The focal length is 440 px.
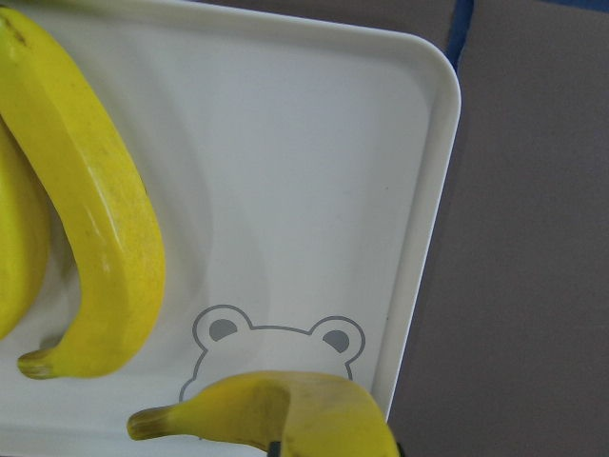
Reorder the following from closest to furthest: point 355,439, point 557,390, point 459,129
point 355,439, point 459,129, point 557,390

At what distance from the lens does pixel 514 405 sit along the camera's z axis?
0.955ft

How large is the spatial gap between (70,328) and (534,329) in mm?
268

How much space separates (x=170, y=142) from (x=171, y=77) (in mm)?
31

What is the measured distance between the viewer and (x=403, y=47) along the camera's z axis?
0.210 metres

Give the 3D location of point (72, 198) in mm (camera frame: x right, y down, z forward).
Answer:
(-102, -14, 195)

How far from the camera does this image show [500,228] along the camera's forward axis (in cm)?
25.1

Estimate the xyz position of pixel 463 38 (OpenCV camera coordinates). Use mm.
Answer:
(78, -95, 218)

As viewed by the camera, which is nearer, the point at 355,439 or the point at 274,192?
the point at 355,439

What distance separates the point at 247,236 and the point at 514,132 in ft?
0.501

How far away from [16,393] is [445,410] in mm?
268

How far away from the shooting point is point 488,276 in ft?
0.854

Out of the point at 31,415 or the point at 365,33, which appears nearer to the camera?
the point at 365,33

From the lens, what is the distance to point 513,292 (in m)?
0.265

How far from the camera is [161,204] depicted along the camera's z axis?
23.5 cm

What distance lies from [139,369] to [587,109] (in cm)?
29.1

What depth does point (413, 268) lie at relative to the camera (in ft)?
0.823

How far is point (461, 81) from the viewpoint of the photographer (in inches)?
8.84

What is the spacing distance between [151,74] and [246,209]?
0.081 meters

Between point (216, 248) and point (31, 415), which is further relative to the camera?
point (31, 415)

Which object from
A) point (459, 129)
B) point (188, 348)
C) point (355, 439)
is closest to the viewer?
point (355, 439)

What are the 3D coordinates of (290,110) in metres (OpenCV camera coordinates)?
(-0.007, -0.060, 0.222)

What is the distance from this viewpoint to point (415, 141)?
22.9 cm
